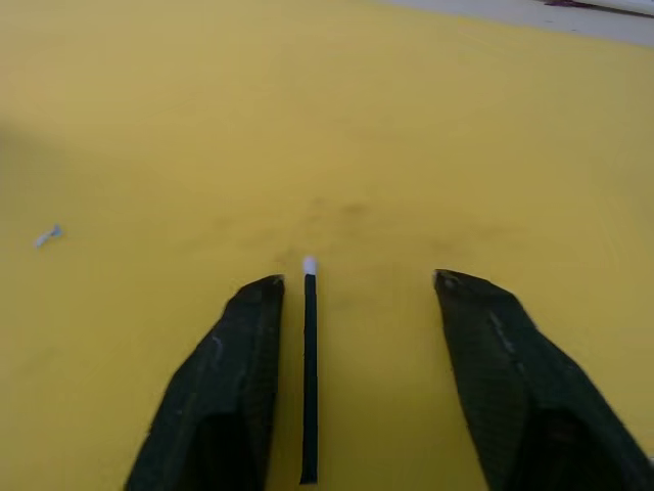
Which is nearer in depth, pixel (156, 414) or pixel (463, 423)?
Pixel (156, 414)
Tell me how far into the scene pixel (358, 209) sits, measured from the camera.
12.6cm
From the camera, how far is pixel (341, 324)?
10.1cm
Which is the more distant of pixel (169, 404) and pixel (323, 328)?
Pixel (323, 328)
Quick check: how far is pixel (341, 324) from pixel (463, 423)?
3.5cm
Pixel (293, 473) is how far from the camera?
7.6cm
